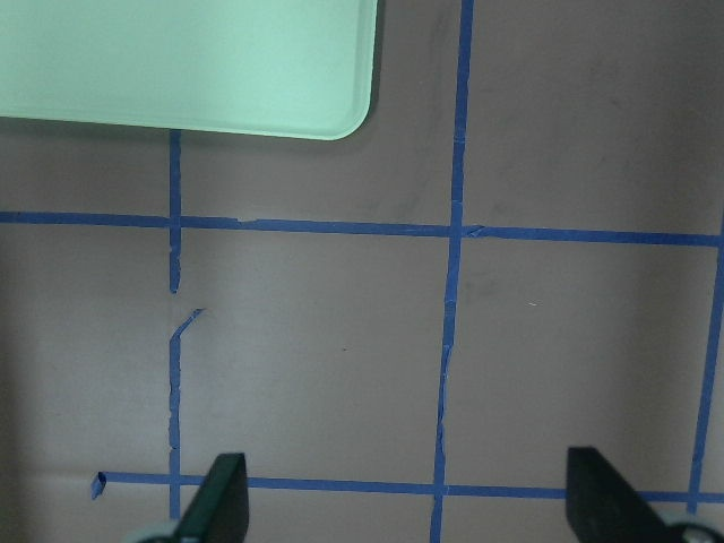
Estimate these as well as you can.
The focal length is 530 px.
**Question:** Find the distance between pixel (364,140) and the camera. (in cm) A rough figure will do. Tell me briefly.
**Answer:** The camera is separated from pixel (364,140) by 44cm.

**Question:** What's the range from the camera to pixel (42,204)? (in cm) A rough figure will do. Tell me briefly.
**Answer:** The estimated depth of pixel (42,204) from the camera is 45cm.

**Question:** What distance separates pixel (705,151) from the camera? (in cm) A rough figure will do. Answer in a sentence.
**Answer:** Seen from the camera, pixel (705,151) lies at a depth of 44cm.

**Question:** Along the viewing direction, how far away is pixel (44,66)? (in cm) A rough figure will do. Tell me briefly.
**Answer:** The estimated depth of pixel (44,66) from the camera is 44cm.

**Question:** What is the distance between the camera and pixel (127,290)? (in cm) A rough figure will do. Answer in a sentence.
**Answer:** As far as I can tell, pixel (127,290) is 46cm from the camera.

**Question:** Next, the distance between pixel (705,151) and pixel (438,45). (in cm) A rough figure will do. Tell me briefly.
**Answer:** Measured point to point, pixel (705,151) and pixel (438,45) are 24cm apart.

